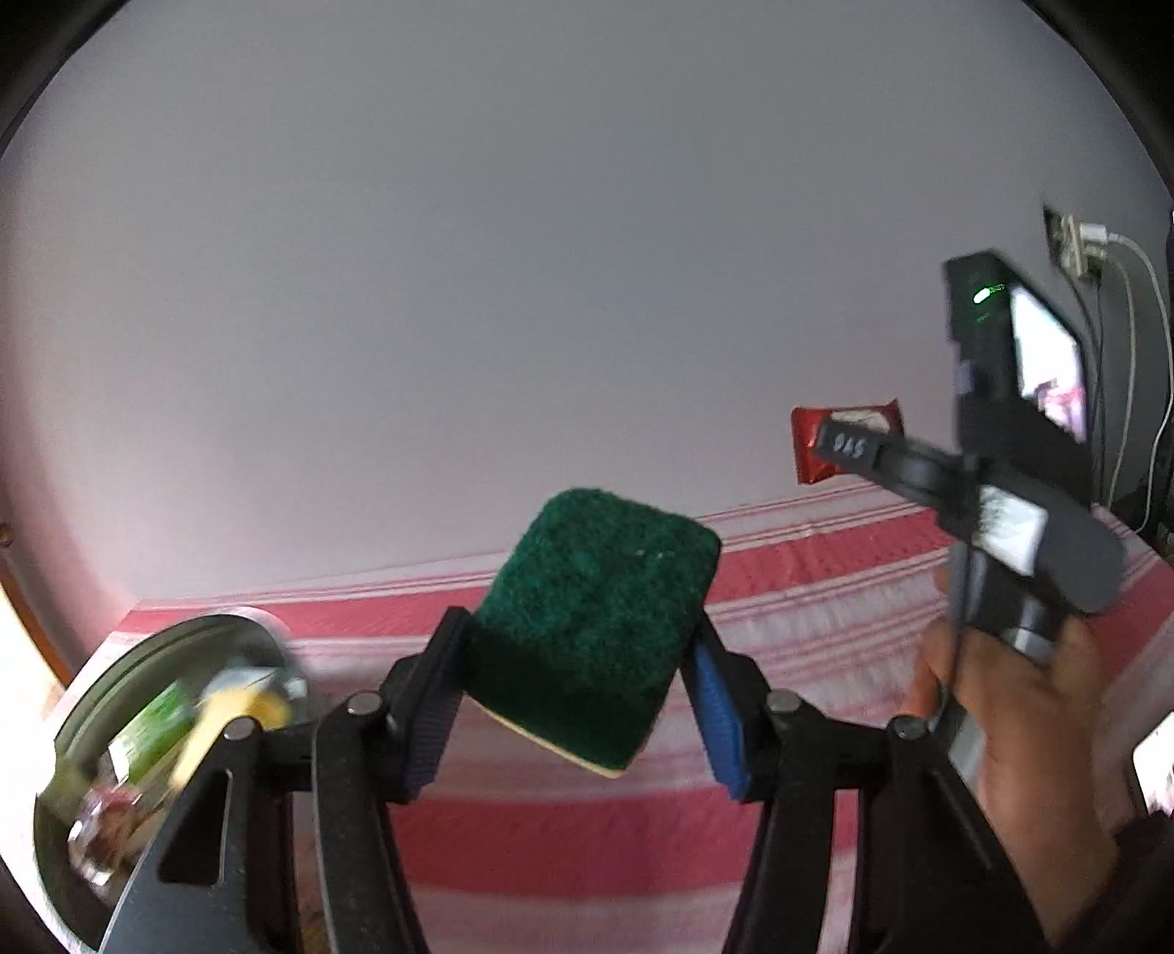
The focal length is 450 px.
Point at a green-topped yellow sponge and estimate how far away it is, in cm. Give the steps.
Pixel: (588, 617)
Edge pixels: (494, 580), (679, 661)
Apparent size = sqrt((679 - 494)**2 + (661 - 580)**2) = 202 px
Actual size ~ 4.9 cm
Depth = focal length * actual size / apparent size = 450 * 4.9 / 202 = 10.9 cm
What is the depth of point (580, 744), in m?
0.092
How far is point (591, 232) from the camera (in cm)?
27.6
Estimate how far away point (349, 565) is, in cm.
40.8
